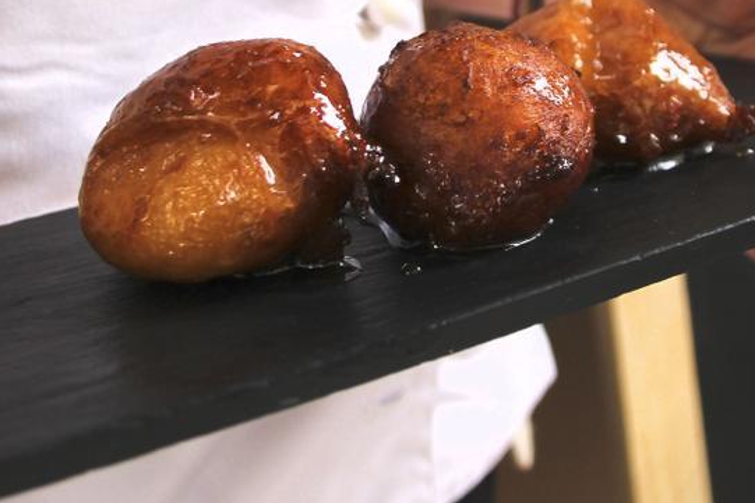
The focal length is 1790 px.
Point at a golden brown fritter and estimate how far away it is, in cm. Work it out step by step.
Position in the image: (222, 162)
Endpoints: (85, 236), (350, 99)
Span in the image = √((350 − 85)² + (236 − 99)²) = 298 px
Real span ≈ 7.0 cm
Distance = focal length × real span ÷ span in the image = 1790 × 7.0 ÷ 298 = 42.0 cm
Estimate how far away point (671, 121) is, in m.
0.477
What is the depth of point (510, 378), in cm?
57.4
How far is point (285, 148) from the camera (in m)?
0.419
